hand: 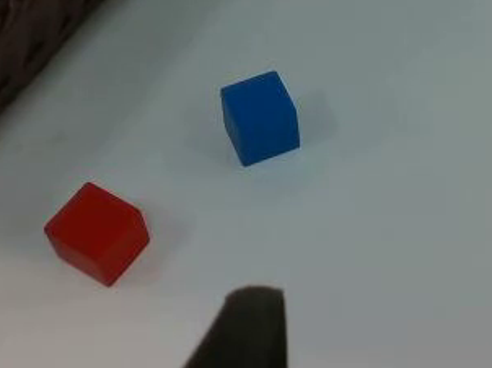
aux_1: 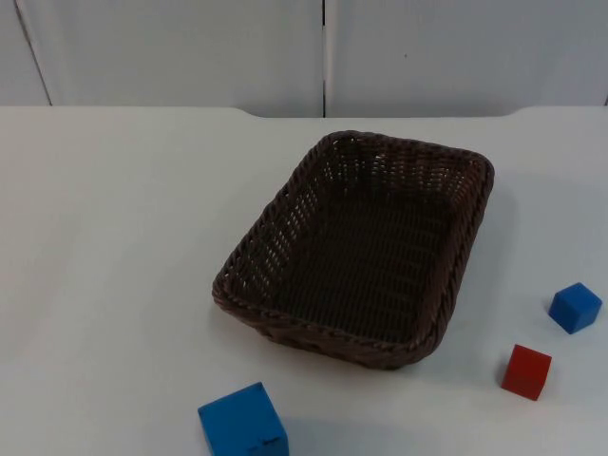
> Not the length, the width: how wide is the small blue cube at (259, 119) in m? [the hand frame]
~0.034 m
